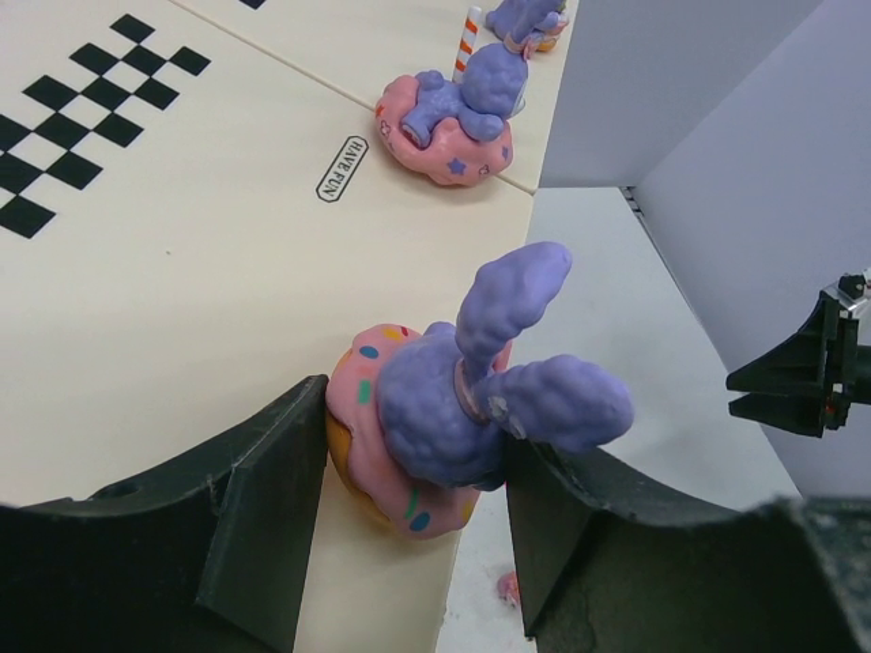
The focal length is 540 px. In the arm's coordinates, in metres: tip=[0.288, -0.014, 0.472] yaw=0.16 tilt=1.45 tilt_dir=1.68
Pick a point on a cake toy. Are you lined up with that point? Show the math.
Cake toy: pixel (425, 407)
Where the gripper would land if it went straight down: (414, 394)
Error right in the image ≈ -0.008 m (measured in the arm's xy plane; from this camera angle, the point appears right of the landing spot)
Error up in the image ≈ -0.016 m
Image right, in the arm's axes = (cos(yaw), sin(yaw)) = (cos(0.16), sin(0.16)) = (0.987, 0.159)
Image up, in the arm's axes = (-sin(yaw), cos(yaw)) = (-0.159, 0.987)
Move = error right · image right + error up · image up = -0.008 · (0.987, 0.159) + (-0.016) · (-0.159, 0.987) = (-0.005, -0.017) m
Goal = tip + move = (0.288, -0.014) + (-0.005, -0.017) = (0.283, -0.031) m
Distance to move = √((-0.005)² + (-0.017)²) = 0.018 m
Lined up (within 0.02 m)? 0.018 < 0.02, so yes
